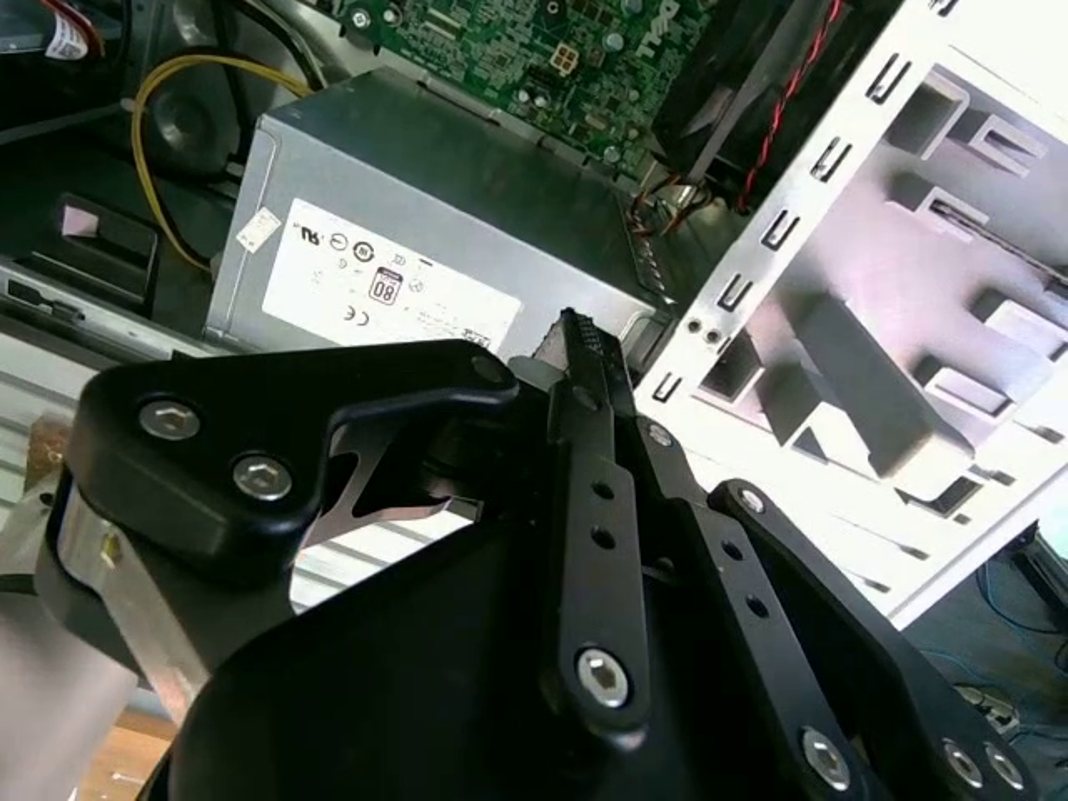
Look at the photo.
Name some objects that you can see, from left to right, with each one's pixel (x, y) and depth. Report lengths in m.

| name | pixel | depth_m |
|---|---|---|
| yellow cable | [169, 67] | 0.279 |
| metal power supply | [374, 207] | 0.202 |
| green circuit board | [591, 75] | 0.308 |

